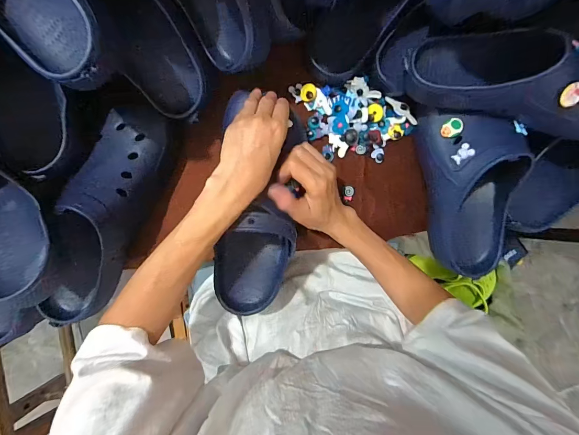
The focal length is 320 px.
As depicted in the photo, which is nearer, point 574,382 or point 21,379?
point 21,379

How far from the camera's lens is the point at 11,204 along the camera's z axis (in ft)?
1.18

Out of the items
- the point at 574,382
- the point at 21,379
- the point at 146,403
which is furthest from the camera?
the point at 574,382

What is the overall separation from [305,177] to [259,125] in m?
0.08

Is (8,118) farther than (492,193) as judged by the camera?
No

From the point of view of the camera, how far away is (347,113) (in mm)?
473

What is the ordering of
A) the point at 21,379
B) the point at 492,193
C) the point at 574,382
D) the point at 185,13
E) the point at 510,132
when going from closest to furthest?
the point at 185,13 < the point at 510,132 < the point at 492,193 < the point at 21,379 < the point at 574,382

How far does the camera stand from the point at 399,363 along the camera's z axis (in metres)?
0.38

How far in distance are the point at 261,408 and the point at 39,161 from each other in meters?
0.39

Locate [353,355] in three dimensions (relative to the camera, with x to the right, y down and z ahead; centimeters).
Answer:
(8.3, 17.8, 41.4)

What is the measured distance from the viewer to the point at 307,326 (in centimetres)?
48.1

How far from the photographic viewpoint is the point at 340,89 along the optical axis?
1.548 feet

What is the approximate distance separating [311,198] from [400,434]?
24.5 cm

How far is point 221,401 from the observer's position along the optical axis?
0.32m

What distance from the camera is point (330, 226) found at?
416mm

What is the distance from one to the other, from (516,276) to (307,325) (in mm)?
1011

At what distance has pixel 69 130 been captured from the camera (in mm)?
379

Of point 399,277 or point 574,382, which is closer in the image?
point 399,277

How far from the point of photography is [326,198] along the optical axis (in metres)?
0.39

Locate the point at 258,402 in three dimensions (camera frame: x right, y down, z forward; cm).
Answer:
(-3.0, 17.8, 31.0)

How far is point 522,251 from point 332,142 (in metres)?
1.00

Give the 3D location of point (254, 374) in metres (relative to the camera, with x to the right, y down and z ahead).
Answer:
(-0.041, 0.183, 0.373)

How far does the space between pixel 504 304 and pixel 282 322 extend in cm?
91.6
